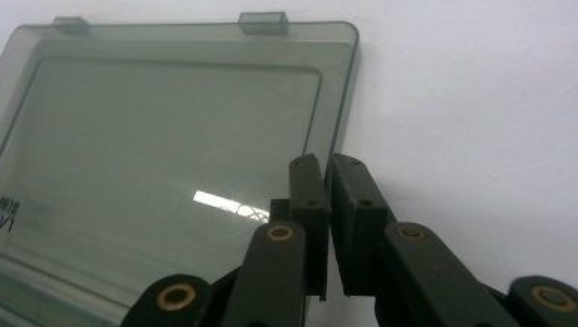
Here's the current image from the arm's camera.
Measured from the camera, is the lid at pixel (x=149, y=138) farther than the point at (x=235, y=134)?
Yep.
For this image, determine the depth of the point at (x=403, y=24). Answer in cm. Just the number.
12.1
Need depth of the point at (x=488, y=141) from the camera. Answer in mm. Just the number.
106
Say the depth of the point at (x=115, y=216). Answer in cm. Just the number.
14.5
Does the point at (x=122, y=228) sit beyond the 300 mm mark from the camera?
Nope.
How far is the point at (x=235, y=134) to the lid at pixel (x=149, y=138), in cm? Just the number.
4.8
